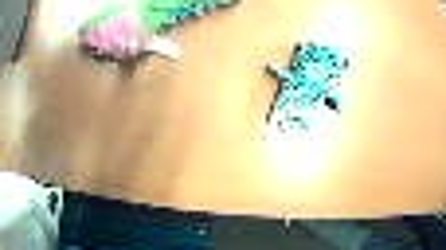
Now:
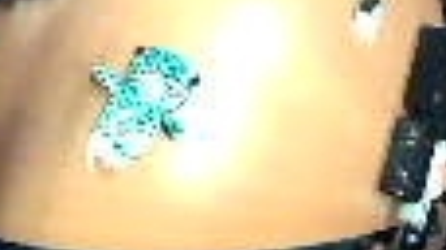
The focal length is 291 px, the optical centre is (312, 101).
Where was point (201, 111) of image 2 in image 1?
[349, 89]
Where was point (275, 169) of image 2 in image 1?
[401, 140]
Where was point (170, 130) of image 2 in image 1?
[334, 104]
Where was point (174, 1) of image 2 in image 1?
[314, 6]
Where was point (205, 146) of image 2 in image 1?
[349, 120]
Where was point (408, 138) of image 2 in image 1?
out of view
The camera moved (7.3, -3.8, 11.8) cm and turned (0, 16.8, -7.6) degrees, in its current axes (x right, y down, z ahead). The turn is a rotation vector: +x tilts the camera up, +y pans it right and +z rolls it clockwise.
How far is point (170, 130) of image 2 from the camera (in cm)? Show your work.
In image 1: (334, 104)
Lens distortion: too large to triangulate
Estimated depth ≈ 32.3 cm
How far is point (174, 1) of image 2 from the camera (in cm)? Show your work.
In image 1: (314, 6)
Lens distortion: too large to triangulate
Estimated depth ≈ 37.2 cm
